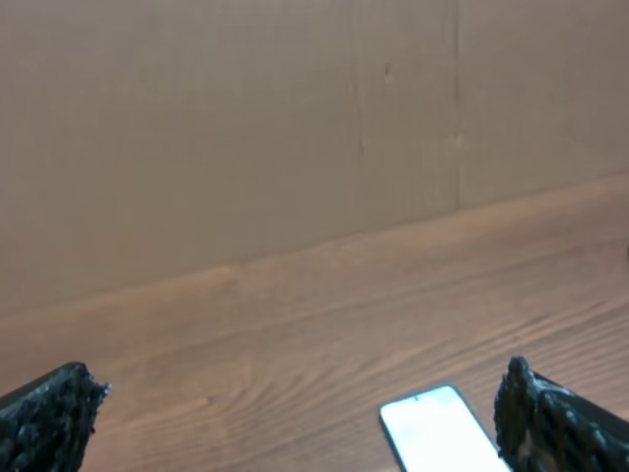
distance to the surface at (380, 252) minus distance to the surface at (561, 311) (mm): 153
estimated depth of the surface at (287, 256) (mm): 650
the surface at (501, 324) camera depth (mm): 463
